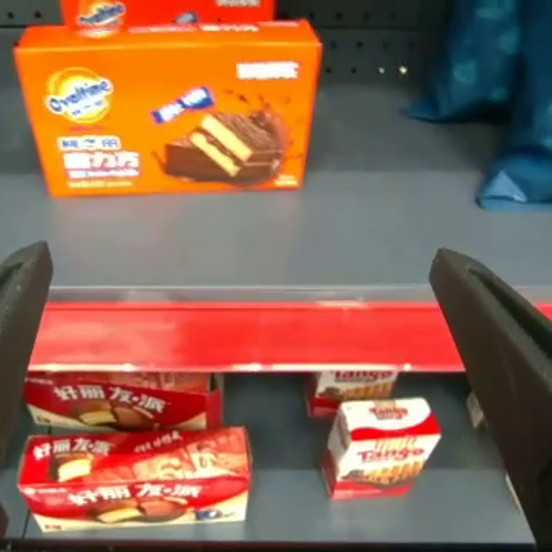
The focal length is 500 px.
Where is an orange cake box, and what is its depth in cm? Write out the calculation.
Location: (172, 105)
Opposite edges: (27, 111), (311, 106)
Apparent span = sqrt((311 - 27)^2 + (111 - 106)^2) = 284 px
Real span ≈ 18.2 cm
Distance = focal length * real span / apparent span = 500 * 18.2 / 284 = 32.0 cm
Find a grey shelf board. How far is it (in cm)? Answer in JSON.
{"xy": [336, 239], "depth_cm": 31.8}
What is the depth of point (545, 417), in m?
0.081
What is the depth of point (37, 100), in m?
0.310
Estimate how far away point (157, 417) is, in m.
0.643
